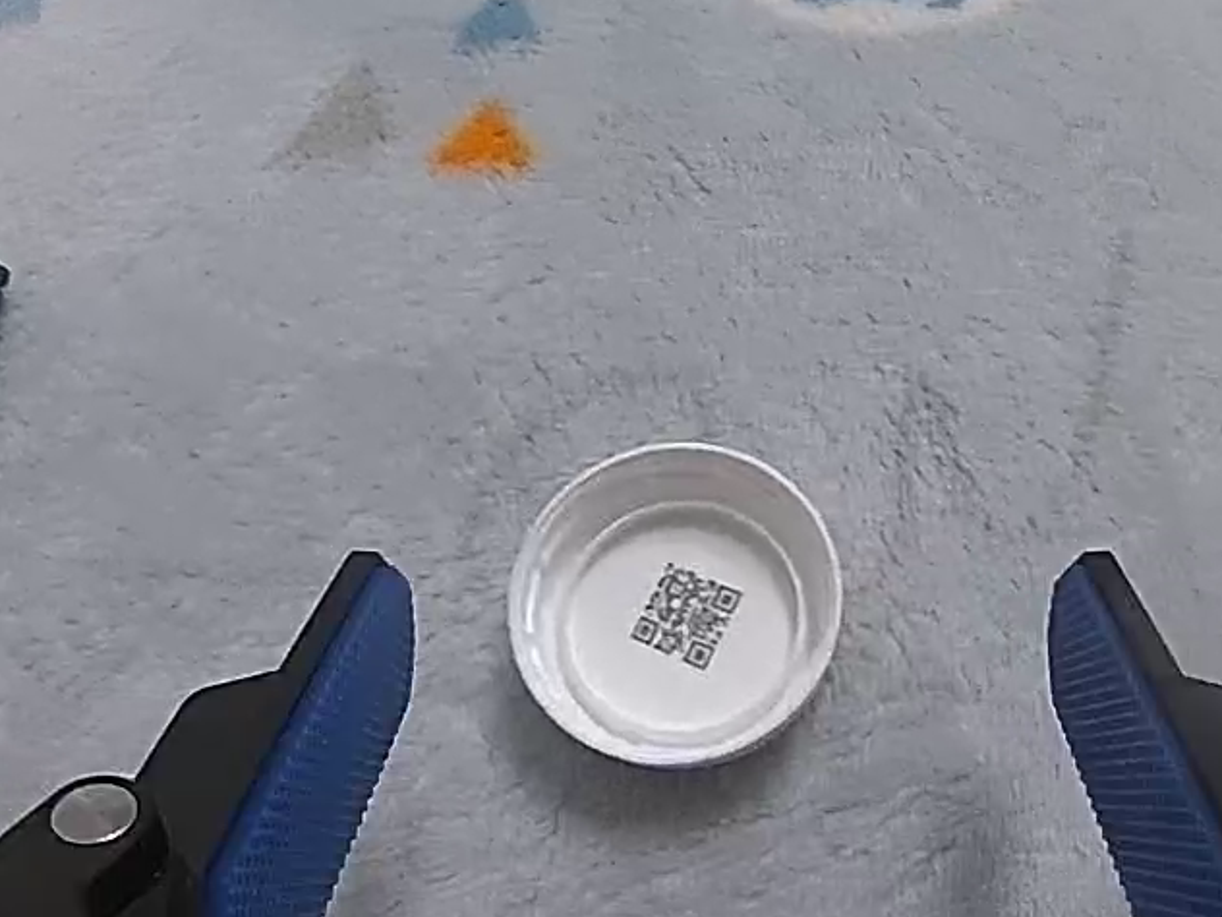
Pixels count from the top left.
the white paper cup real width	4.1 cm
